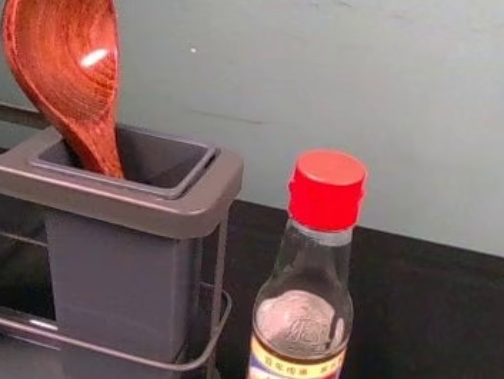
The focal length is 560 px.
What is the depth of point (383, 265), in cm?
46.4
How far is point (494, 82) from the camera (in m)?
0.714
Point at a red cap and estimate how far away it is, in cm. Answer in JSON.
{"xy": [326, 186], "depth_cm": 21.5}
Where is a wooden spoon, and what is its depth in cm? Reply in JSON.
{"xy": [59, 33], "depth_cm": 23.1}
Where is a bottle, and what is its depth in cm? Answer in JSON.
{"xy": [304, 308], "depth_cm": 24.3}
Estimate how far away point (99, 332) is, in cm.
25.4
